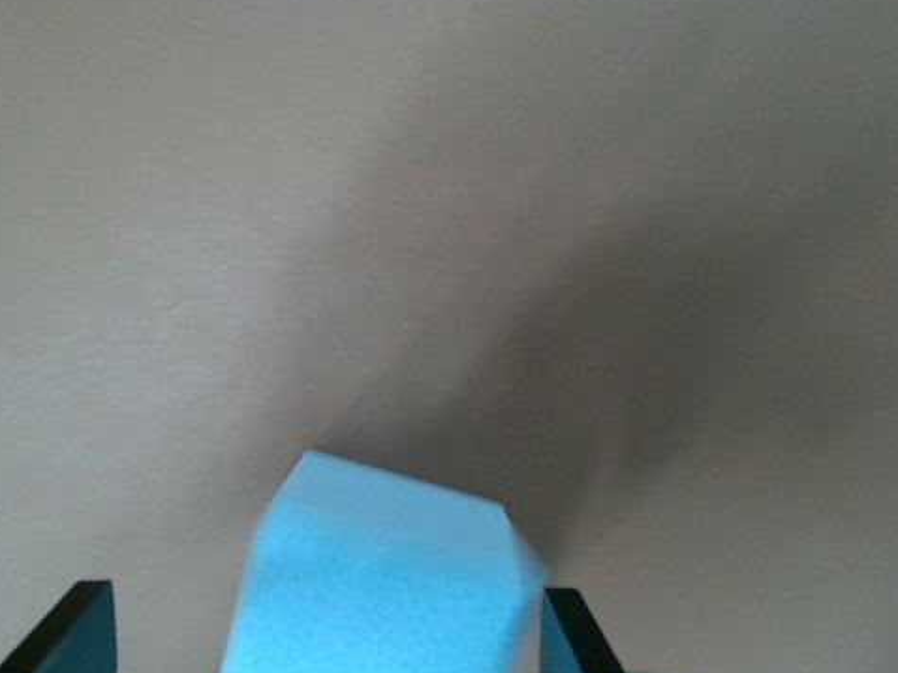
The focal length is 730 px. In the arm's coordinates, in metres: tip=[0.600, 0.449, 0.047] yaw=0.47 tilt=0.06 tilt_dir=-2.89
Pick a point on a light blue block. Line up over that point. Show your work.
Light blue block: pixel (391, 591)
Spot straight below the gripper: (334, 600)
Offset right in the image ≈ 0.013 m
Offset up in the image ≈ 0.008 m
Image right, in the arm's axes = (cos(yaw), sin(yaw)) = (cos(0.47), sin(0.47)) = (0.892, 0.453)
Image up, in the arm's axes = (-sin(yaw), cos(yaw)) = (-0.453, 0.892)
Move = offset right × image right + offset up × image up = 0.013 × (0.892, 0.453) + 0.008 × (-0.453, 0.892) = (0.008, 0.013) m
Target = tip + move = (0.600, 0.449) + (0.008, 0.013) = (0.608, 0.462) m
Length of the move = √(0.008² + 0.013²) = 0.015 m
Lined up before the move (within 0.02 m)? 0.015 < 0.02, so yes
